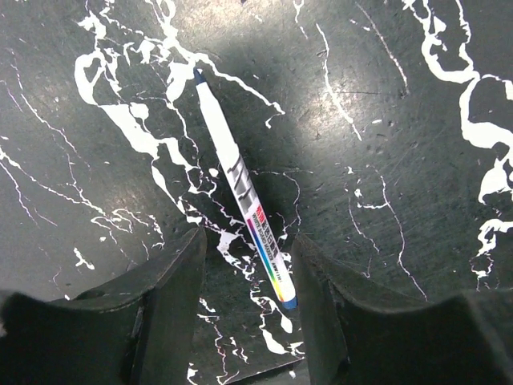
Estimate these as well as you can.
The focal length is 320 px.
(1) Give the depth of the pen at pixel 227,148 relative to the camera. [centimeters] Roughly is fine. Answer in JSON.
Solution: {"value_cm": 14}
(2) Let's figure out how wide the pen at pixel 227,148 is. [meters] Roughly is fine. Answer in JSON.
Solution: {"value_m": 0.01}
